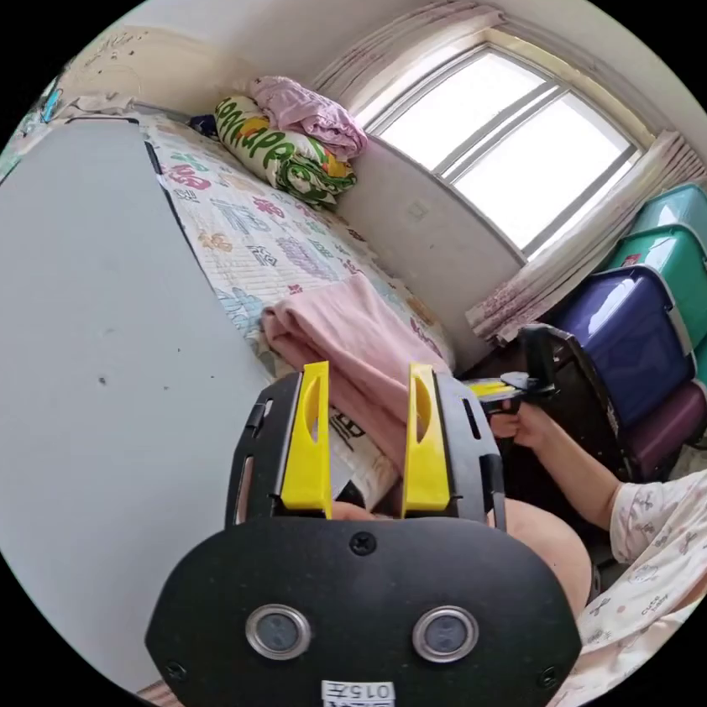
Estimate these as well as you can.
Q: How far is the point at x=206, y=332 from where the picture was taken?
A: 9.2in
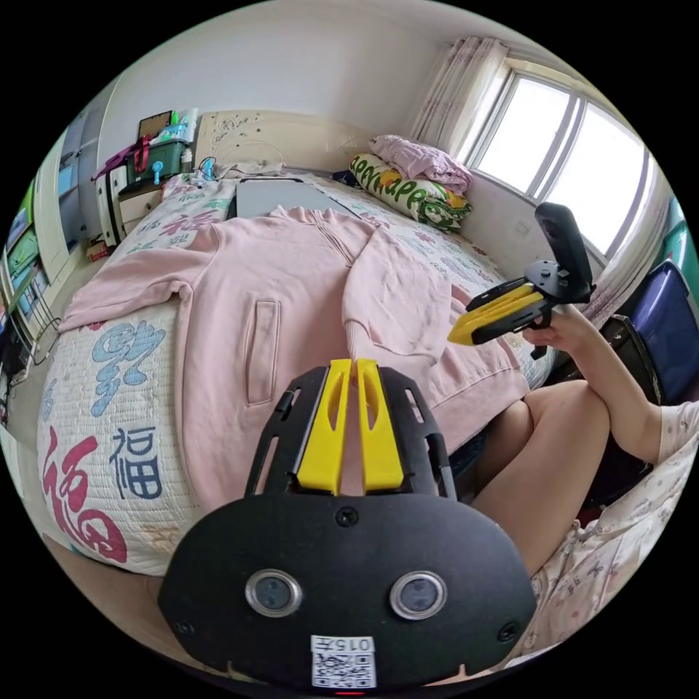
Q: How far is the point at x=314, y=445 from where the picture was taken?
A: 2.8in
